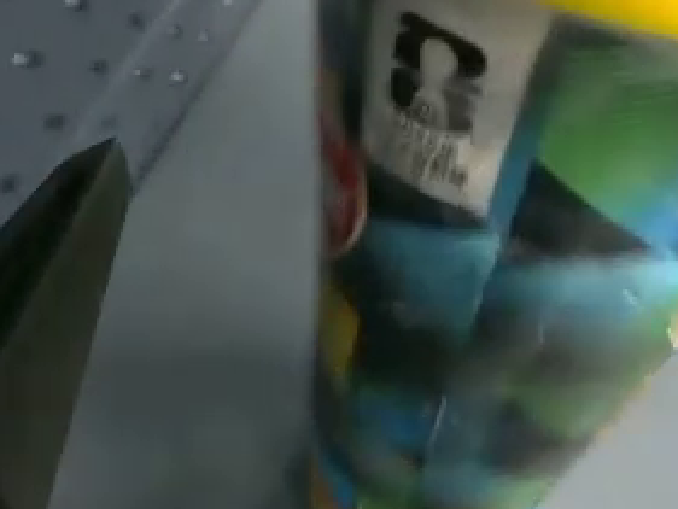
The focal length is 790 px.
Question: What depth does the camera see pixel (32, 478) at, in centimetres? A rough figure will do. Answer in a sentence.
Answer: I'd estimate 9 cm.

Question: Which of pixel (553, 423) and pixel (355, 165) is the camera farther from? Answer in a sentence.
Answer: Pixel (553, 423) sits farther back.

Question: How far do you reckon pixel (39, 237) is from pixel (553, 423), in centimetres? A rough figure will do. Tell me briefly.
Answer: Roughly 8 cm in a straight line.

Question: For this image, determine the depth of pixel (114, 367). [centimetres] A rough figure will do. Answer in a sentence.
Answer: That's 27 cm.

